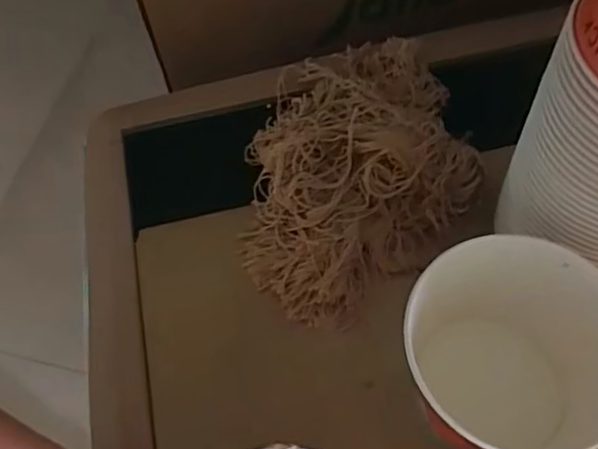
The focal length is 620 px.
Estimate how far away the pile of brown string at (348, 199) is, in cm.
63.8
